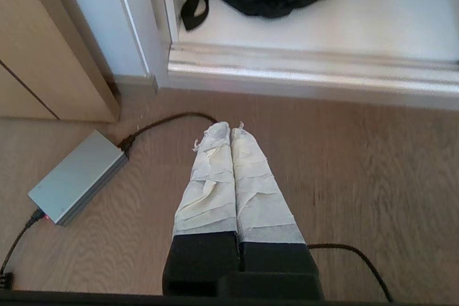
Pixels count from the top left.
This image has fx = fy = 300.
- What's the physical length of the grey metal power brick at (78,177)? Give it in inches. Tell me briefly.
- Maybe 8.3 inches.
- The grey metal power brick at (78,177): how wide? Give it in inches. Tell me briefly.
- My estimate is 4.3 inches.
- Depth to the grey metal power brick at (78,177), please. Give it in inches. Tell me briefly.
- I'd say 26.2 inches.
